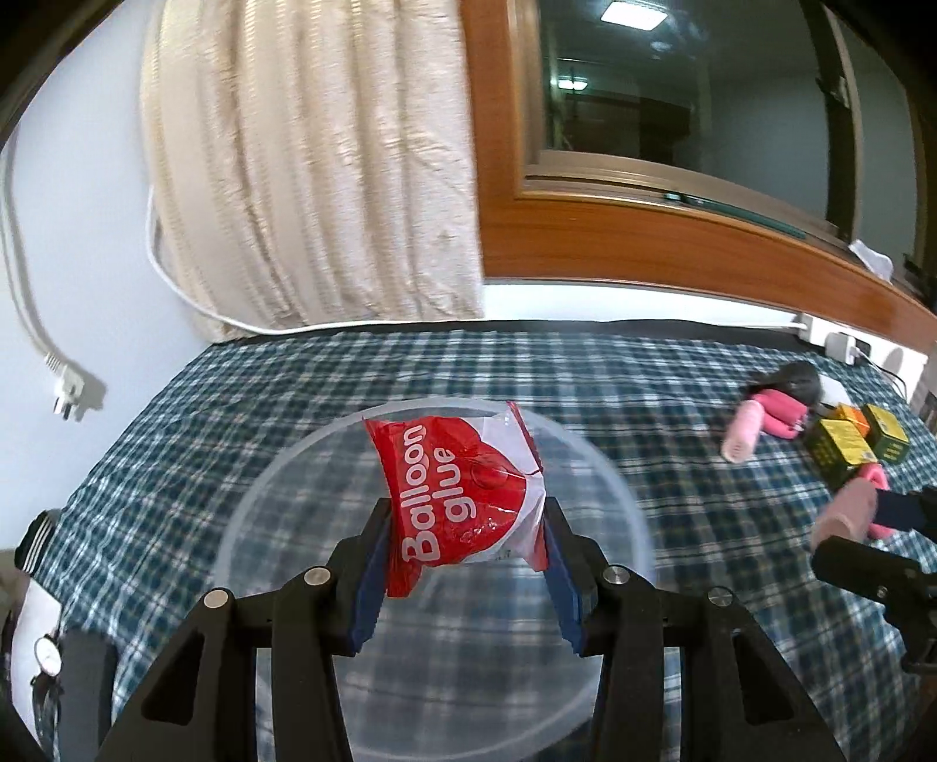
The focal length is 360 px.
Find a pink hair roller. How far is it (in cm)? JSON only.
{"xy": [743, 432], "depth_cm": 22.3}
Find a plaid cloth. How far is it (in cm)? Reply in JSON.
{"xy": [193, 456], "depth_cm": 26.4}
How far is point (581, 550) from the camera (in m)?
0.09
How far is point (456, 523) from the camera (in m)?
0.10
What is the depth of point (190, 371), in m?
0.41
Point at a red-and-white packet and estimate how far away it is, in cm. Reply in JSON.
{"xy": [463, 480], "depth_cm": 11.1}
